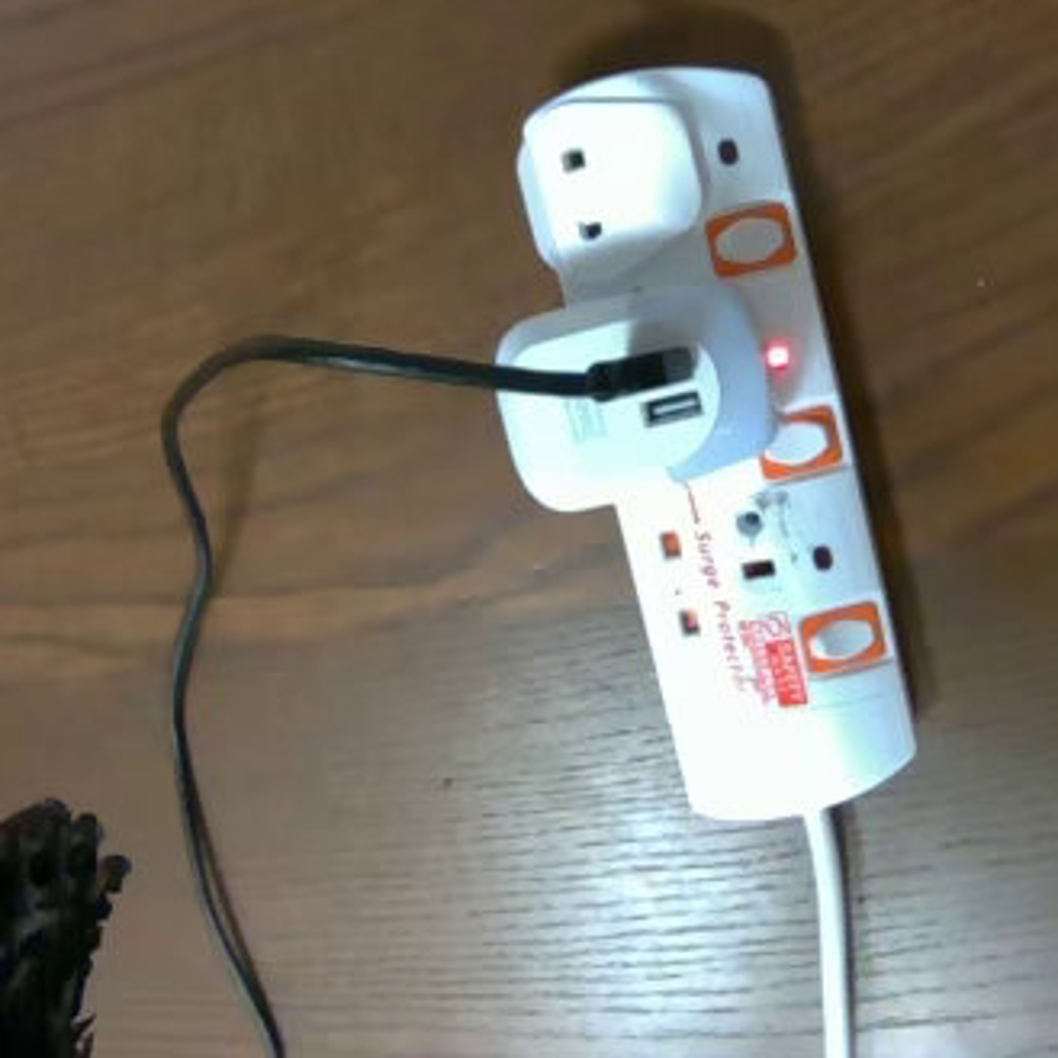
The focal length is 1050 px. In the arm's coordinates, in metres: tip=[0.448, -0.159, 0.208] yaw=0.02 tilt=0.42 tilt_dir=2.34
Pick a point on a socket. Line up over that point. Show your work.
Socket: pixel (747, 548)
Where the gripper would land: (789, 519)
Gap right in the picture ~ -0.011 m
Gap up in the picture ~ -0.008 m
Picture right, in the arm's axes = (cos(yaw), sin(yaw)) = (cos(0.02), sin(0.02)) = (1.000, 0.020)
Picture up, in the arm's axes = (-sin(yaw), cos(yaw)) = (-0.020, 1.000)
Move = gap right * picture right + gap up * picture up = -0.011 * (1.000, 0.020) + (-0.008) * (-0.020, 1.000) = (-0.011, -0.008) m
Goal = tip + move = (0.448, -0.159) + (-0.011, -0.008) = (0.437, -0.167) m
Length of the move = sqrt((-0.011)**2 + (-0.008)**2) = 0.014 m
Lined up to begin with (within 0.02 m)? 0.014 < 0.02, so yes
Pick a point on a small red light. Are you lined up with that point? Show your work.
Small red light: pixel (779, 355)
Where the gripper would land: (789, 519)
Gap right in the picture ~ -0.004 m
Gap up in the picture ~ 0.044 m
Picture right, in the arm's axes = (cos(yaw), sin(yaw)) = (cos(0.02), sin(0.02)) = (1.000, 0.020)
Picture up, in the arm's axes = (-sin(yaw), cos(yaw)) = (-0.020, 1.000)
Move = gap right * picture right + gap up * picture up = -0.004 * (1.000, 0.020) + 0.044 * (-0.020, 1.000) = (-0.005, 0.044) m
Goal = tip + move = (0.448, -0.159) + (-0.005, 0.044) = (0.443, -0.115) m
Length of the move = sqrt((-0.005)**2 + 0.044**2) = 0.044 m
Lined up (within 0.02 m)? 0.044 >= 0.02, so no
